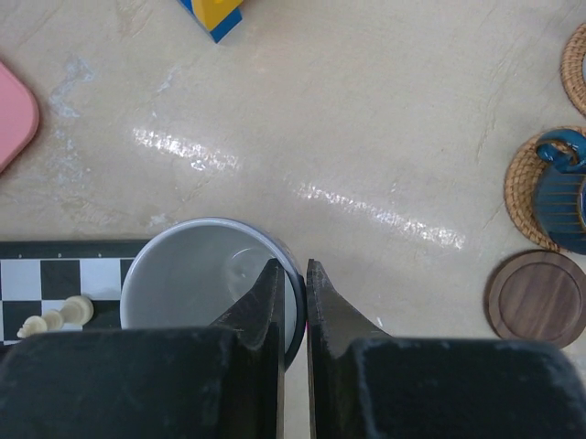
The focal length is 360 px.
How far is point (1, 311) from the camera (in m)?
0.310
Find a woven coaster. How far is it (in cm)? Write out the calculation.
Pixel: (526, 168)
Edge pixels: (520, 147), (536, 243)
Size in the image = √((536 - 520)² + (243 - 147)²) = 97 px
Actual size ≈ 8.4 cm
Distance from the camera = focal length × actual size / size in the image = 360 × 8.4 / 97 = 31.2 cm
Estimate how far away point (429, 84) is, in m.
0.310
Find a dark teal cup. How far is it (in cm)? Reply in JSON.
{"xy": [558, 196], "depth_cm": 25.9}
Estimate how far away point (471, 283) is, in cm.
31.5
